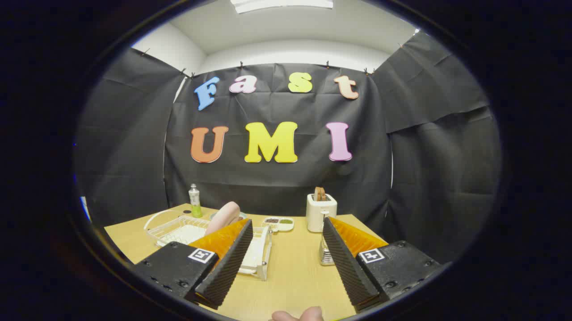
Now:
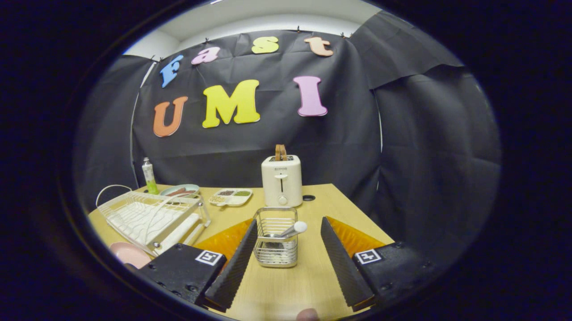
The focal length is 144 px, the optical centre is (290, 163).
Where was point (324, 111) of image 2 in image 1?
[349, 156]
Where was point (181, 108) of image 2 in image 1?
[222, 138]
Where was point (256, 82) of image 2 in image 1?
[295, 125]
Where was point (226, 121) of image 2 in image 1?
[267, 159]
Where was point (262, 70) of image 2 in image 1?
[298, 112]
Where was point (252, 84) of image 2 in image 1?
[291, 127]
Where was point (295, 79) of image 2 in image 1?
[327, 125]
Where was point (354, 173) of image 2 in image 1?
[367, 205]
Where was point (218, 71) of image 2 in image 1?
[259, 107]
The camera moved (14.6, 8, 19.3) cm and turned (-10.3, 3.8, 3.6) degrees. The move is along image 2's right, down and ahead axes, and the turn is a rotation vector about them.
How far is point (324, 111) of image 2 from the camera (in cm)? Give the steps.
Same point in image 1: (349, 156)
Lens distortion: too large to triangulate
Depth by eye: about 74.7 cm
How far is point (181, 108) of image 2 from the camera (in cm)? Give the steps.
Same point in image 1: (222, 138)
Lens distortion: too large to triangulate
Depth by eye: about 68.0 cm
